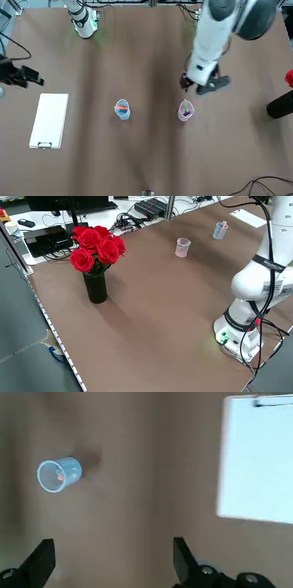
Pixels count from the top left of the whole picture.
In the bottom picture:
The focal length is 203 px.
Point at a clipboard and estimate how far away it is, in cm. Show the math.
Position in the image: (259, 457)
Endpoints: (254, 394), (254, 520)
Apparent size = 520 - 394 = 126 px
Real size ≈ 31.1 cm
Depth = focal length * real size / apparent size = 203 * 31.1 / 126 = 50.1 cm
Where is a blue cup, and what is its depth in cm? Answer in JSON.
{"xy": [59, 474], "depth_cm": 60.3}
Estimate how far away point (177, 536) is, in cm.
58.5
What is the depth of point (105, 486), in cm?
62.0
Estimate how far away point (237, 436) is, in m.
0.49
